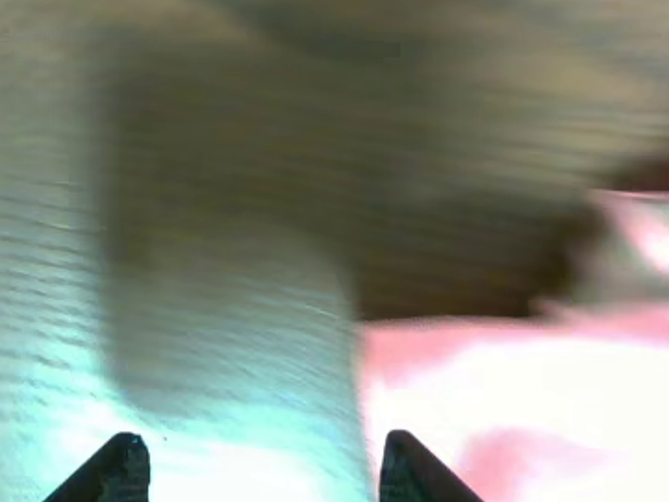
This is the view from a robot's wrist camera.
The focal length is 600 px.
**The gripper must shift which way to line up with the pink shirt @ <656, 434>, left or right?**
Right

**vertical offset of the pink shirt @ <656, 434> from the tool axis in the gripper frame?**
2.9 centimeters down

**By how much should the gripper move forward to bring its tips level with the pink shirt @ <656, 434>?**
3.7 centimeters

